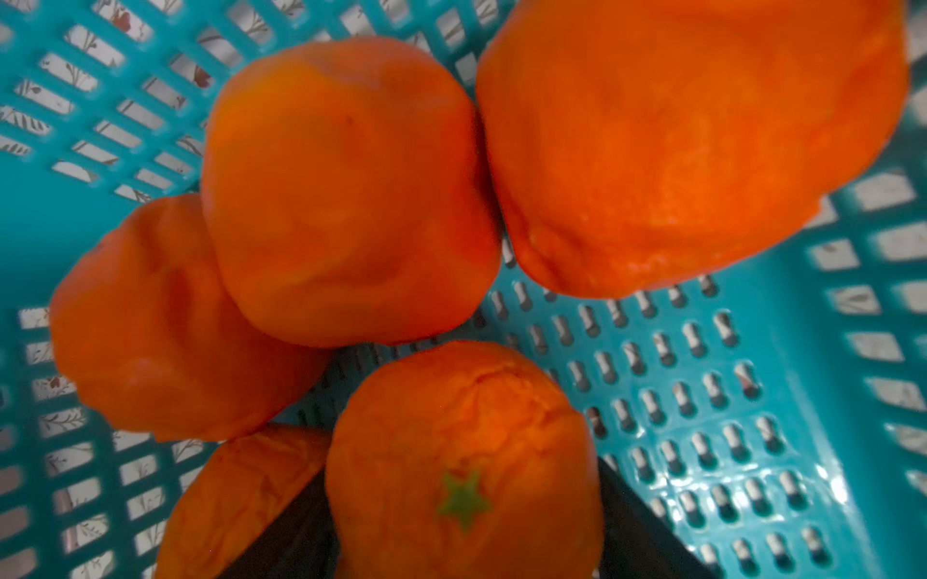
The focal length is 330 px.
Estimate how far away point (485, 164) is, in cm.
7.8
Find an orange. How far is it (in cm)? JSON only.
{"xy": [461, 475], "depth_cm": 6.0}
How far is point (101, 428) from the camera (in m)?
0.111
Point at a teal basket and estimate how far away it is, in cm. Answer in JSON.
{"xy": [745, 380], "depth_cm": 9.8}
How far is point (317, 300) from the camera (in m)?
0.064
